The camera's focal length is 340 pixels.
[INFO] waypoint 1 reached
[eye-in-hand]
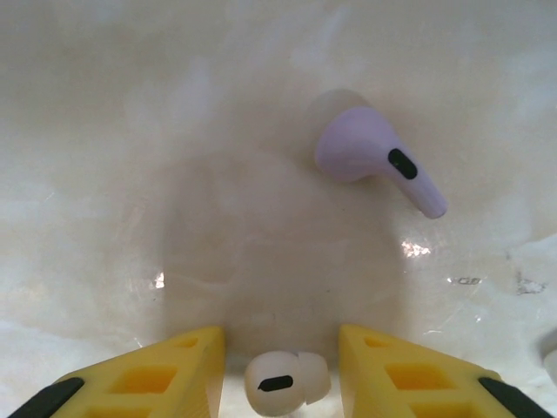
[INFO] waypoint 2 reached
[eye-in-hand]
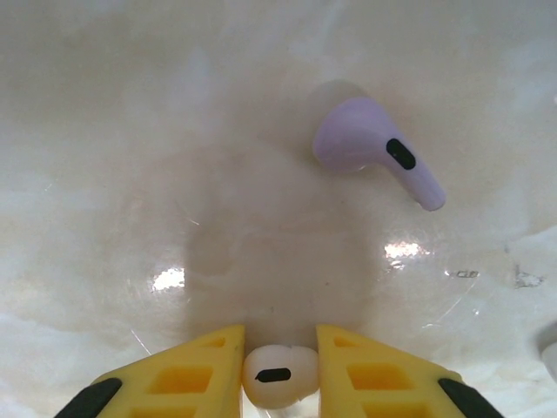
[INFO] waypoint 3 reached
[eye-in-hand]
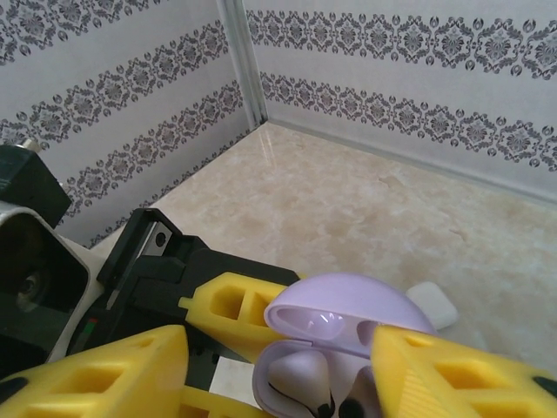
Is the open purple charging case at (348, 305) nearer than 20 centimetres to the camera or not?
yep

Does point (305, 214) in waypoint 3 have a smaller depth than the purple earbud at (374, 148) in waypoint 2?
nope

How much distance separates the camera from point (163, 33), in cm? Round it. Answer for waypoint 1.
7 centimetres

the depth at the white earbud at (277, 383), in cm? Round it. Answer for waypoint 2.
8 centimetres

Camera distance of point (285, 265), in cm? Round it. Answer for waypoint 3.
52 centimetres

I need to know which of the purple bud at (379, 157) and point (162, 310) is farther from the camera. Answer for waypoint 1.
point (162, 310)

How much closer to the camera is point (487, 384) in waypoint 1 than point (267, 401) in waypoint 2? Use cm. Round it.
2 centimetres

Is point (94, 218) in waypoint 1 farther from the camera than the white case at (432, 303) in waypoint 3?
nope

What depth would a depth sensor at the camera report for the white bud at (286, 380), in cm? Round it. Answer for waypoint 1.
8 centimetres

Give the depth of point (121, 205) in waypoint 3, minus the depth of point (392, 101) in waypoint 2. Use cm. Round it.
64 centimetres

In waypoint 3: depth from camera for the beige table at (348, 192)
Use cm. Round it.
61 centimetres

